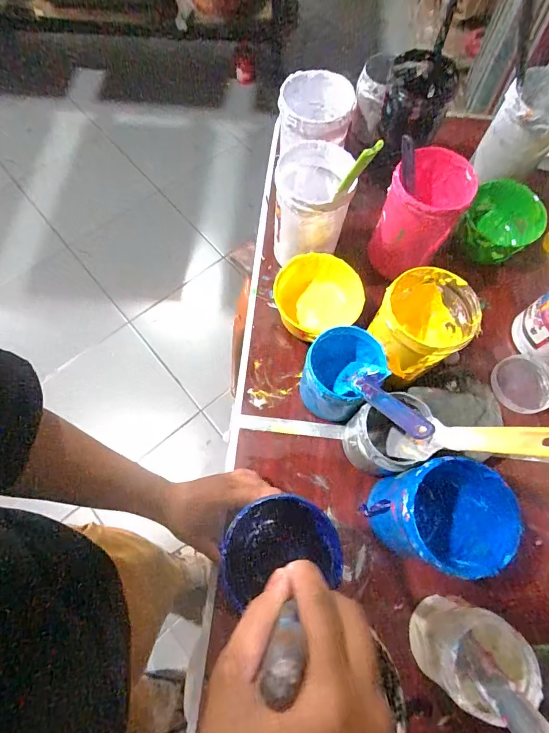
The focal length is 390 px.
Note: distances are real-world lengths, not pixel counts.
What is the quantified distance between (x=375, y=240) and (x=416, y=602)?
0.461m

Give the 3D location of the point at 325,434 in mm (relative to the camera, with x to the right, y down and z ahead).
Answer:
(65, 87, 503)

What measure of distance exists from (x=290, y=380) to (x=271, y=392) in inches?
1.18

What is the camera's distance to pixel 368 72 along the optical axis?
61.1cm

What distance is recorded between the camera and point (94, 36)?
1.592 meters

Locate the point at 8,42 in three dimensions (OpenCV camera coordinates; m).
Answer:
(-1.132, -1.380, 1.678)

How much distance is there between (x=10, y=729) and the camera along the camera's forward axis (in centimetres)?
30.6

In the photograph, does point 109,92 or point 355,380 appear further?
point 109,92

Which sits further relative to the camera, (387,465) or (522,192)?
(522,192)

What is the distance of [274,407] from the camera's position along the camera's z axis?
1.689 feet

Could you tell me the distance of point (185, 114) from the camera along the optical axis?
1666 millimetres

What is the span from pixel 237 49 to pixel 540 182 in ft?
5.928

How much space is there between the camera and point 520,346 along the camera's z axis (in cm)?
54.4

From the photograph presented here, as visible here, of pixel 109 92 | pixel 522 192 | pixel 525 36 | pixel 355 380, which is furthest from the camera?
pixel 109 92

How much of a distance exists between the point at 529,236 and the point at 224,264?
1.085 m

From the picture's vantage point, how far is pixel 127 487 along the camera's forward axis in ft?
1.281

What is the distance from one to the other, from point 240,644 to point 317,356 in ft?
1.177

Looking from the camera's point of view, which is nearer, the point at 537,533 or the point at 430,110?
the point at 537,533

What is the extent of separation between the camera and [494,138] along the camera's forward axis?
0.572 meters

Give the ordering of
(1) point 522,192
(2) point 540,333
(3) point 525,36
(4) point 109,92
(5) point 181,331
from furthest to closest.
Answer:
(4) point 109,92 → (5) point 181,331 → (3) point 525,36 → (1) point 522,192 → (2) point 540,333

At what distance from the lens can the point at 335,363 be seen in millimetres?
502

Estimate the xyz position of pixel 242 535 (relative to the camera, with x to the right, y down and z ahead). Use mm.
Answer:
(-26, 137, 319)

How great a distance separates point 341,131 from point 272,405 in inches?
14.68
